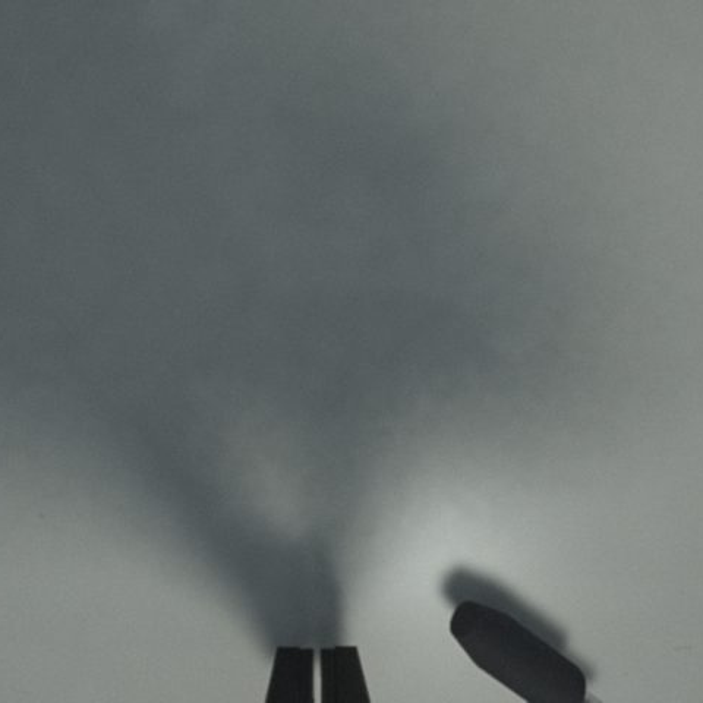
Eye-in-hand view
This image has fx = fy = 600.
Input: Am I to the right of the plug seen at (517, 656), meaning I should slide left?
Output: nope
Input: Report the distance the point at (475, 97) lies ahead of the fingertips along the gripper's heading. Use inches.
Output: ~0.2 inches
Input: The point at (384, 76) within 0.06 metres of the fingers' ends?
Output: nope
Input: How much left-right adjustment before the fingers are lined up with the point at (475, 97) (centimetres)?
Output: 2.2 centimetres right
